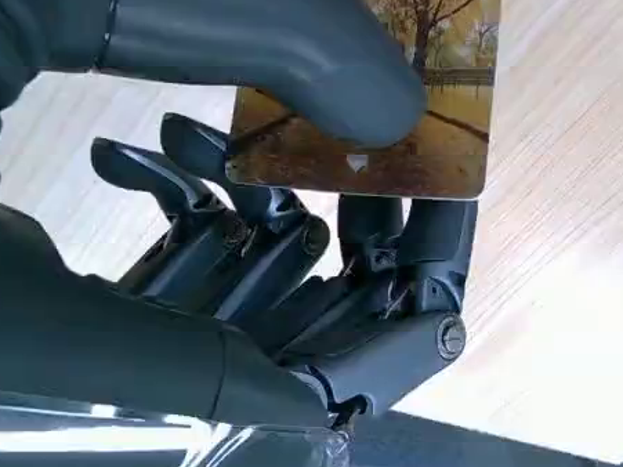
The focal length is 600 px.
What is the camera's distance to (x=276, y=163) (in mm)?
121

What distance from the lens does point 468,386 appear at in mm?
375

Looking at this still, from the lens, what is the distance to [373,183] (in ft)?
0.387

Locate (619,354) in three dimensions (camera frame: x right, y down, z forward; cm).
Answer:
(21.3, 8.5, 38.9)

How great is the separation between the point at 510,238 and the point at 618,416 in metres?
0.273

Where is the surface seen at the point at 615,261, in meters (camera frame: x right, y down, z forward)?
(0.172, 0.017, 0.316)

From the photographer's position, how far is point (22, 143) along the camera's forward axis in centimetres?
22.1

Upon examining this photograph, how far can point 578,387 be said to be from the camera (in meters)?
0.410

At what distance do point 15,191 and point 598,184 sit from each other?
0.246 metres

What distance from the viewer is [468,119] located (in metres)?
0.116

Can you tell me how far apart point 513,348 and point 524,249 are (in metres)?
0.092

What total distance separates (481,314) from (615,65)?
0.153m

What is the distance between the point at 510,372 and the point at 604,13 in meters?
0.245

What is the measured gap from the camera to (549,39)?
8.15 inches

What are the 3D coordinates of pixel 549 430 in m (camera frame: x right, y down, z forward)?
(0.184, 0.153, 0.447)

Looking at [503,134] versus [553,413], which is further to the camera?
[553,413]

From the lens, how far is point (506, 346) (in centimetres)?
35.1

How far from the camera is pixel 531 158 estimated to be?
0.809 ft
